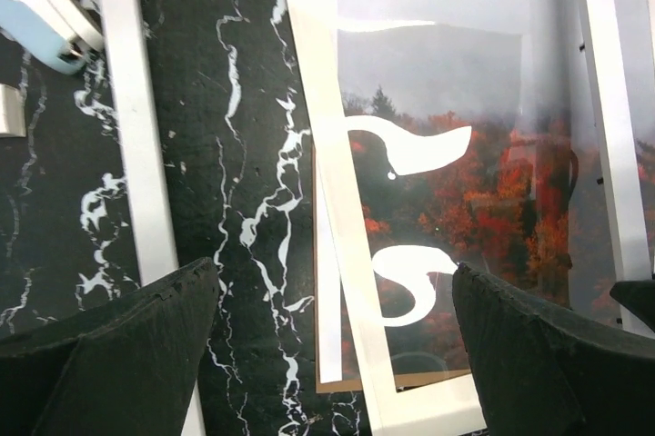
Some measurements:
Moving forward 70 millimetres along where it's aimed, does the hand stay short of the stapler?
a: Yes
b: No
a
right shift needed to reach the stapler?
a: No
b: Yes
a
